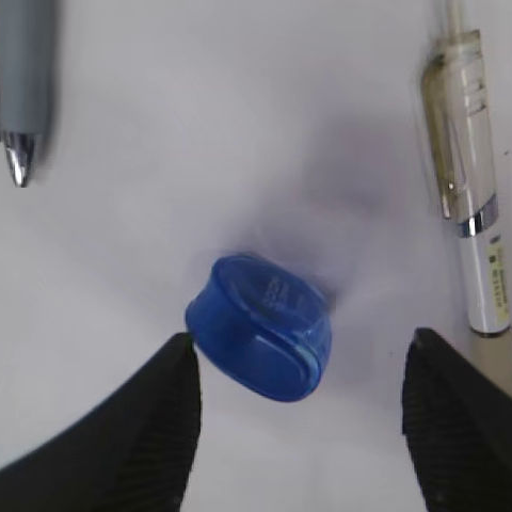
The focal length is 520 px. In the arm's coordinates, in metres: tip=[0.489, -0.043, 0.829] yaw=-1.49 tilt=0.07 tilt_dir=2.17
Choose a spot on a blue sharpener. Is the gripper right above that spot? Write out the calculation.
Blue sharpener: at (261, 339)
Where the gripper would land: (301, 315)
Gap right in the picture ~ -0.009 m
Gap up in the picture ~ -0.003 m
Picture right, in the arm's axes = (cos(yaw), sin(yaw)) = (cos(-1.49), sin(-1.49)) = (0.081, -0.997)
Picture up, in the arm's axes = (-sin(yaw), cos(yaw)) = (0.997, 0.081)
Move = gap right * picture right + gap up * picture up = -0.009 * (0.081, -0.997) + (-0.003) * (0.997, 0.081) = (-0.004, 0.009) m
Target = tip + move = (0.489, -0.043) + (-0.004, 0.009) = (0.485, -0.034) m
Distance to move = sqrt((-0.004)**2 + 0.009**2) = 0.010 m
Lined up (within 0.02 m)? 0.010 < 0.02, so yes
